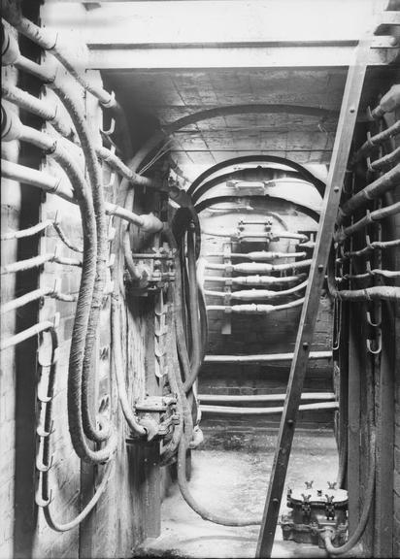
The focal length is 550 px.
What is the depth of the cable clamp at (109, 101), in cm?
237.9
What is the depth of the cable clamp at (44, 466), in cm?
174.3
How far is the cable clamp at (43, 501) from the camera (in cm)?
175.0
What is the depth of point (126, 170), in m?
2.506
